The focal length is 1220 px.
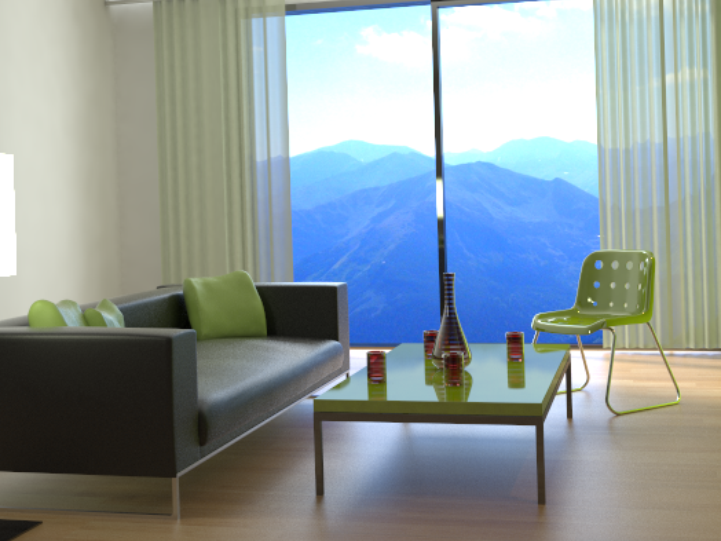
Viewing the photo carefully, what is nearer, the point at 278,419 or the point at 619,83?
the point at 278,419

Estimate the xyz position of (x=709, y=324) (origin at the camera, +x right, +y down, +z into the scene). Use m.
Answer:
(2.24, 0.34, 8.05)

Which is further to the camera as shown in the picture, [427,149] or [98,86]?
[427,149]

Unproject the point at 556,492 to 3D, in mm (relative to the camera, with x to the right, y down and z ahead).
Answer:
(692, 783, 4434)

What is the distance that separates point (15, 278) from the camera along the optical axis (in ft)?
24.8

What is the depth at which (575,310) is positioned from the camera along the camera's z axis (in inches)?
256

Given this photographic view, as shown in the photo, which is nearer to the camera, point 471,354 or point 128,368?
point 128,368

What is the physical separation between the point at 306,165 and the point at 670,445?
9816 millimetres

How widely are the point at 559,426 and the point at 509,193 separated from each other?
9105mm

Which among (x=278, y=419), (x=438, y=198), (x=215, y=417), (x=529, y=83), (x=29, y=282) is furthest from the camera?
(x=529, y=83)

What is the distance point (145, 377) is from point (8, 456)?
599mm

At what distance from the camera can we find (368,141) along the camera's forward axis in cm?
1470

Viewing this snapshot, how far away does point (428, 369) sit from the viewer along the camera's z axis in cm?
511

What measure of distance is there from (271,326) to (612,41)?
3262 millimetres

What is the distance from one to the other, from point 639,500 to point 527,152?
414 inches

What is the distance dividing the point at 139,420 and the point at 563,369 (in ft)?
6.71

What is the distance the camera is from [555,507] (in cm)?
422

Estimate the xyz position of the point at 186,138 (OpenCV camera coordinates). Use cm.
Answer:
(-127, -96, 882)

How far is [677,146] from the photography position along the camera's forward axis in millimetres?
8016

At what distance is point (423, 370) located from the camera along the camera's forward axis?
16.7 ft

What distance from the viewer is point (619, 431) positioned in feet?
18.1

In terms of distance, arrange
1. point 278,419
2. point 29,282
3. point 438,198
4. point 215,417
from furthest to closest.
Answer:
1. point 438,198
2. point 29,282
3. point 278,419
4. point 215,417

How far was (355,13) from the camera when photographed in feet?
47.9
